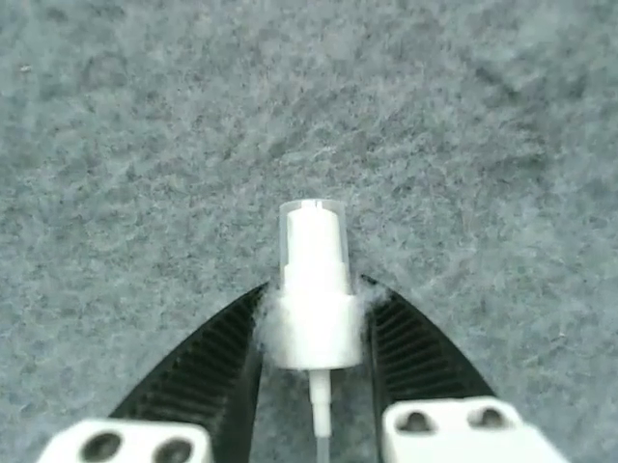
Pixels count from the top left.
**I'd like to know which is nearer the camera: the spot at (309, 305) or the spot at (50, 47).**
spot at (309, 305)

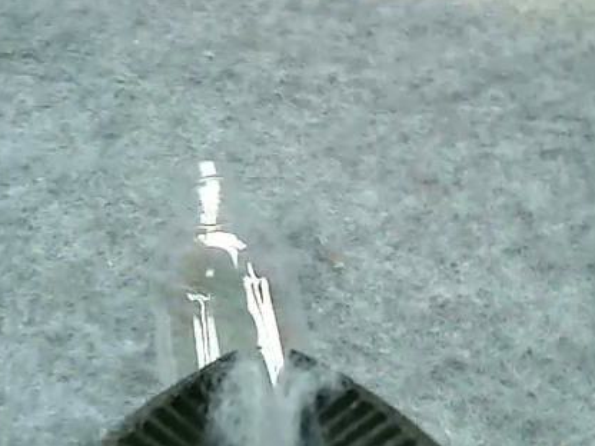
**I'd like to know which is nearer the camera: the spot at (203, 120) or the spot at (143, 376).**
spot at (143, 376)

